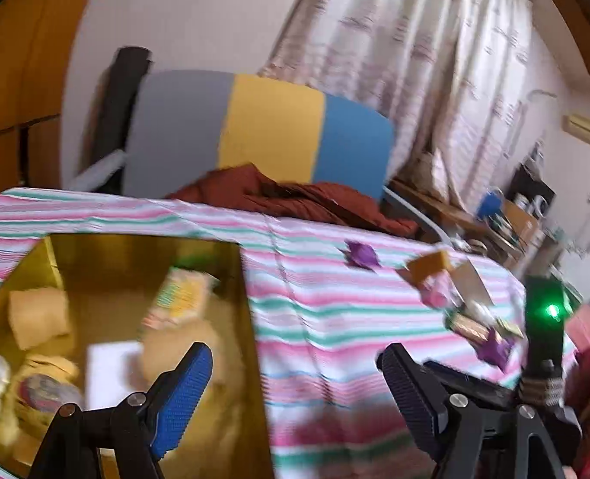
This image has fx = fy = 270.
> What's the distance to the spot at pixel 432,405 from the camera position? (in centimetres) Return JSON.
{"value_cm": 6.2}
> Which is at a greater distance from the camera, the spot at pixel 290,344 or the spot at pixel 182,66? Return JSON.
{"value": "spot at pixel 182,66"}
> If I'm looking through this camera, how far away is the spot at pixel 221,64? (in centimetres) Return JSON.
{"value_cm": 99.1}
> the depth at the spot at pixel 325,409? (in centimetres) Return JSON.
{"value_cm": 18.7}
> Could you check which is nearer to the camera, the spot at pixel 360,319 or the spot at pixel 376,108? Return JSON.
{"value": "spot at pixel 360,319"}
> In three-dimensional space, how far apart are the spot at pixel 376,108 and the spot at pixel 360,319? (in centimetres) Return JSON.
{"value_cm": 122.4}
